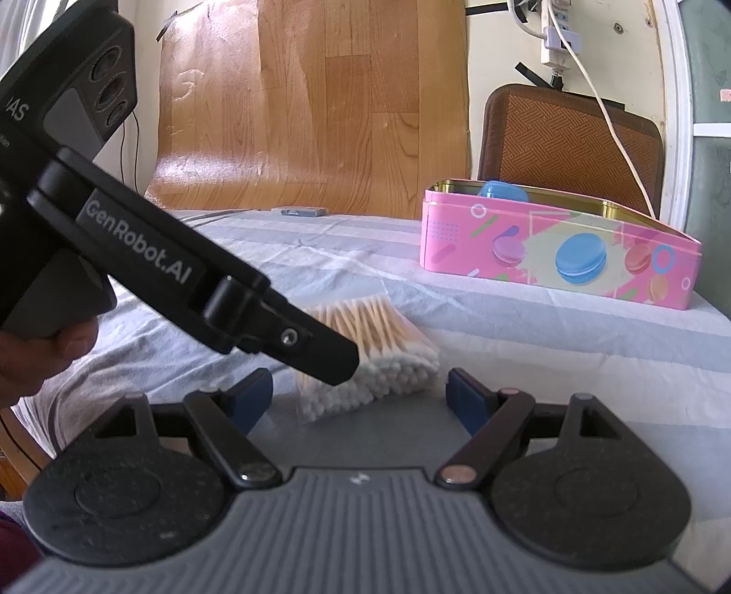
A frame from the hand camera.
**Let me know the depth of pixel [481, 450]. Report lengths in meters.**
It's about 0.06 meters away.

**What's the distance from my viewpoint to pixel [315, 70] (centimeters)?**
The depth is 51 centimeters.

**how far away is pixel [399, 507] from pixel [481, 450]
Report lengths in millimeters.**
It comes to 25 millimeters.

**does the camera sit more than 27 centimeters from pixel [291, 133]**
yes

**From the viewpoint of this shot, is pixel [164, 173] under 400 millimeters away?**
no

